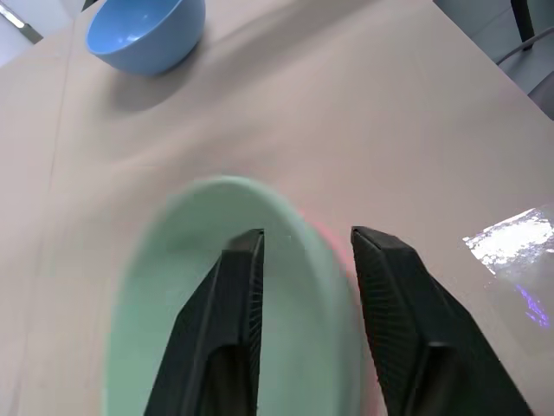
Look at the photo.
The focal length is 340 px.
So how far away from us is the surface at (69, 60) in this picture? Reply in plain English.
It's about 50.8 cm away.
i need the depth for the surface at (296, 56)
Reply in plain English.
Close to 28.9 cm.
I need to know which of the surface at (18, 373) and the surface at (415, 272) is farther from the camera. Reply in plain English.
Farther: the surface at (18, 373)
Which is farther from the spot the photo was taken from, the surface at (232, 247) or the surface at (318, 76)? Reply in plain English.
The more distant is the surface at (318, 76).
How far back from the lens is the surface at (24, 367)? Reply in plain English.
Depth: 27.2 cm.
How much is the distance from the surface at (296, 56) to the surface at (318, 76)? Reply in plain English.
About 3.7 cm.
